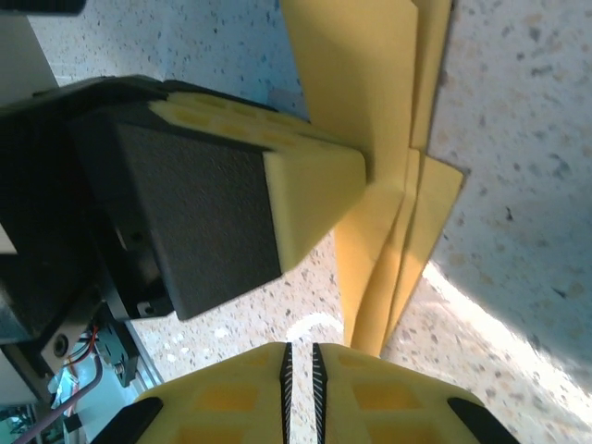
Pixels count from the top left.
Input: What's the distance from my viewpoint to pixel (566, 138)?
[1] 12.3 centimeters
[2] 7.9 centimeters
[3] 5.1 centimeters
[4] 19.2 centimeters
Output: 2
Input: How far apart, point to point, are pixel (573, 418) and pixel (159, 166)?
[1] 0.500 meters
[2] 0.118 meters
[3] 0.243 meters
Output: 2
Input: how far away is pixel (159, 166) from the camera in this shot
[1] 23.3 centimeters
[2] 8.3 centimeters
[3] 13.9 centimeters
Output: 2
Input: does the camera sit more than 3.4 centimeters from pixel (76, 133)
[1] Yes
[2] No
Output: 1
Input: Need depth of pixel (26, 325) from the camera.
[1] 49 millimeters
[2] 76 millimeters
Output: 2
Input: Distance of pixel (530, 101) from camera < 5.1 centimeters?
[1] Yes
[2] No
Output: 2
